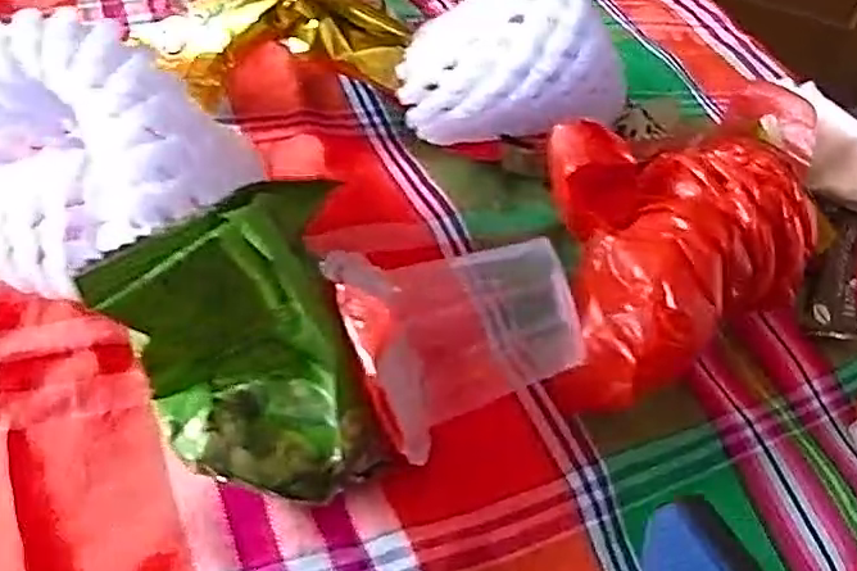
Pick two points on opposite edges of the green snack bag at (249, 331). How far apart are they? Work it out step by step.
Real size ≈ 6.0 cm
Edges: (194, 218), (331, 497)
Size in pixels = √((331 - 194)² + (497 - 218)²) = 311 px
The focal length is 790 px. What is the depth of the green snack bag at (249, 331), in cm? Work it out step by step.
Distance from the camera = focal length · real size / size in pixels = 790 · 6.0 / 311 = 15.2 cm
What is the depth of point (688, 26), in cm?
35.8
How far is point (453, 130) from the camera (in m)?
0.205
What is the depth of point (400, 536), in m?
0.153
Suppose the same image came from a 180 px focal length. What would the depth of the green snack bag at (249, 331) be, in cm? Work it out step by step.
Distance from the camera = focal length · real size / size in pixels = 180 · 6.0 / 311 = 3.5 cm
